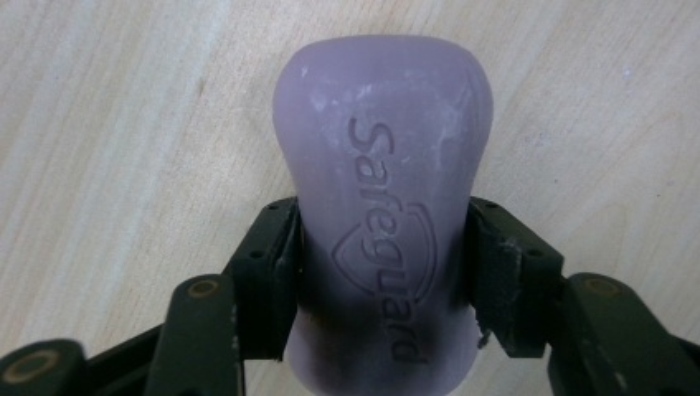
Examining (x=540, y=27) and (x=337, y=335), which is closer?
(x=337, y=335)

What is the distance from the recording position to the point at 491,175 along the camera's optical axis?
11.0 centimetres

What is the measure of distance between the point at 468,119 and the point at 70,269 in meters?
0.12

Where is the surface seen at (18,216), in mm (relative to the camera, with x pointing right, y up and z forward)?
(-97, -6, 104)

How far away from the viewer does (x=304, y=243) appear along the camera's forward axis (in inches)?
3.26

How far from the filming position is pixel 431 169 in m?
0.07

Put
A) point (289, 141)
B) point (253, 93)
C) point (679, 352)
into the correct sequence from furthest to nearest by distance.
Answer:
1. point (253, 93)
2. point (289, 141)
3. point (679, 352)

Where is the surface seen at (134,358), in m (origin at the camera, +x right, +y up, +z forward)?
(-0.038, -0.028, 0.062)

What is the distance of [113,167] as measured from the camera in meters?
0.10

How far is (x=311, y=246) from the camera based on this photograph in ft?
0.26

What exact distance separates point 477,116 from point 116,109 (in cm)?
9.6

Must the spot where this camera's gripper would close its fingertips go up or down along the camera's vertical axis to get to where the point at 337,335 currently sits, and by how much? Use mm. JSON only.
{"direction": "down", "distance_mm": 24}

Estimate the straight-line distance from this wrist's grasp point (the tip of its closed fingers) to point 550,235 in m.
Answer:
0.05

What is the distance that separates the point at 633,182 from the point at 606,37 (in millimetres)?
46

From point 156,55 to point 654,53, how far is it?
0.14 meters

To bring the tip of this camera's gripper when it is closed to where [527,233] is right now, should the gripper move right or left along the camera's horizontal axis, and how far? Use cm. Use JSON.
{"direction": "right", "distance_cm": 2.7}

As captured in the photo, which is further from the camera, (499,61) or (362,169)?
(499,61)

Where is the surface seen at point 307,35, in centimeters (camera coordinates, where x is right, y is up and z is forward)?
(-1.1, 4.5, 9.9)

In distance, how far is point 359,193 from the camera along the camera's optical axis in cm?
7.1

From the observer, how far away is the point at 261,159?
10.5 centimetres

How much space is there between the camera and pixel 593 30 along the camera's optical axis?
0.345 ft

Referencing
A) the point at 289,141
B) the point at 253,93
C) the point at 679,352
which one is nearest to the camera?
the point at 679,352

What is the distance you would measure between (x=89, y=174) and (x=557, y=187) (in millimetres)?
141

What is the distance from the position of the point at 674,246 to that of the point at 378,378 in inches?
4.34

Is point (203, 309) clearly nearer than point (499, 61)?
Yes

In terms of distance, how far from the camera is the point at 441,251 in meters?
0.07

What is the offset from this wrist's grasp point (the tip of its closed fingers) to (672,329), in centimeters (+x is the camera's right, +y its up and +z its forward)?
(10.1, -3.9, 1.0)
